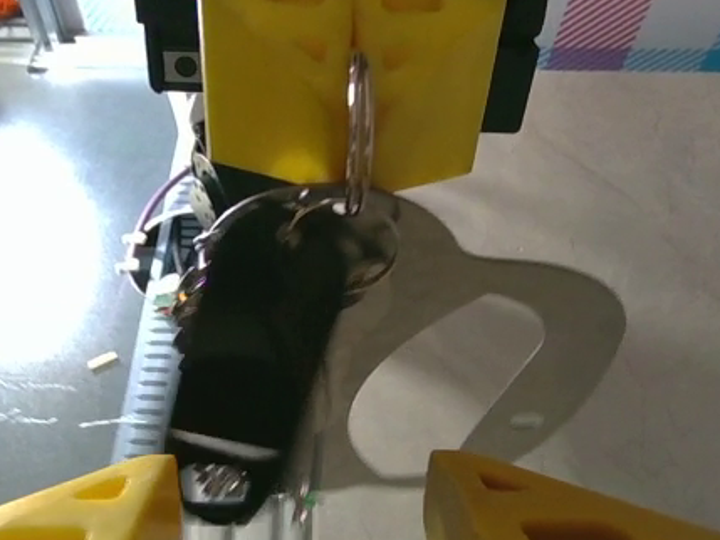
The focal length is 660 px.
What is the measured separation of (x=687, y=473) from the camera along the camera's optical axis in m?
0.462

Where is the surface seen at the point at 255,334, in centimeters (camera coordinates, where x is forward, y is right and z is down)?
(9.3, -1.5, 0.9)

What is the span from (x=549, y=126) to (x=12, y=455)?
54.5cm

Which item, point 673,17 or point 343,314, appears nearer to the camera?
point 343,314

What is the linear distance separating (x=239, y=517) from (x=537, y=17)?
132 millimetres

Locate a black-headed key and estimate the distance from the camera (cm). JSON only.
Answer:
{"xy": [266, 341], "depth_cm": 9.3}

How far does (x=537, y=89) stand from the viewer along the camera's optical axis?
0.688 m

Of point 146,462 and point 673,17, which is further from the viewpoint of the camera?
point 673,17

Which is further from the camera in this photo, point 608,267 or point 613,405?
point 608,267

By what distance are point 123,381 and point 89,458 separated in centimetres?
5.9

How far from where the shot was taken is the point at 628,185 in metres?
0.616

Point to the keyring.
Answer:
[358,140]

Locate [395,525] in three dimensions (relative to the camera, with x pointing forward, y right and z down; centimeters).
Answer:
(42.6, 2.1, 16.1)

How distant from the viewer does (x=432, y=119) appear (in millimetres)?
99

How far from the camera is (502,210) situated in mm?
588

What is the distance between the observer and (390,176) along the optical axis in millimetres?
98

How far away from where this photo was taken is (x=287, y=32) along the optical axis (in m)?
0.095

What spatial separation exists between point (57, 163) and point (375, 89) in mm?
573

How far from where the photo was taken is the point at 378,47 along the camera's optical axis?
9.6 cm
